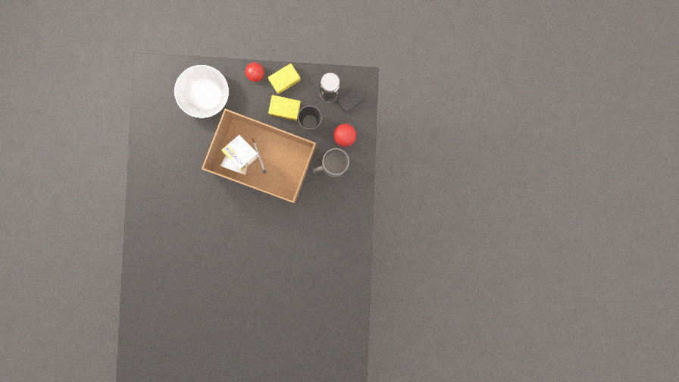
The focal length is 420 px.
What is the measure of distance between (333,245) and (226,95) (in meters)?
0.61

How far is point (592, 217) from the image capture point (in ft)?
6.98

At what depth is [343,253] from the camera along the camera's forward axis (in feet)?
4.64

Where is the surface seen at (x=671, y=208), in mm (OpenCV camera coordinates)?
(1723, 93, 2157)

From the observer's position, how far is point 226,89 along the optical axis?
1363mm

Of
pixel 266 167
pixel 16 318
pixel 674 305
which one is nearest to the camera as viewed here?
pixel 266 167

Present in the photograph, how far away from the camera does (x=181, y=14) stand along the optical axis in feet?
6.63

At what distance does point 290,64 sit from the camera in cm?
138.5

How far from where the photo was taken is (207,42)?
202.5 cm

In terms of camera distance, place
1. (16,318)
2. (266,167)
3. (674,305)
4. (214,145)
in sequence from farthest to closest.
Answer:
(674,305) → (16,318) → (266,167) → (214,145)

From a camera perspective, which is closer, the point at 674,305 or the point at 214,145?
the point at 214,145

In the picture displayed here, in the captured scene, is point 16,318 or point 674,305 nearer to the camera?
point 16,318

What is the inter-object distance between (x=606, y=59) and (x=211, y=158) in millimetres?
2061

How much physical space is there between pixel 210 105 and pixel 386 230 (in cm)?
105.4

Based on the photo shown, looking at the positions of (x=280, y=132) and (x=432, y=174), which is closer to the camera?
(x=280, y=132)

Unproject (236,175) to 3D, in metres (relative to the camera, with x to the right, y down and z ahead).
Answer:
(-0.348, -0.052, 1.396)

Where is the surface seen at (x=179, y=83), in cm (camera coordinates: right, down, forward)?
(-52.1, -34.9, 135.0)

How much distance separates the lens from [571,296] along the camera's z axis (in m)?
2.11

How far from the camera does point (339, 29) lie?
6.787 ft

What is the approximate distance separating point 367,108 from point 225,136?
491 mm

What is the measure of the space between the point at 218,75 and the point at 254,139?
235mm

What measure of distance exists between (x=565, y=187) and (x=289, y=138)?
1.52m

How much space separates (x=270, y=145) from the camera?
1.41 metres
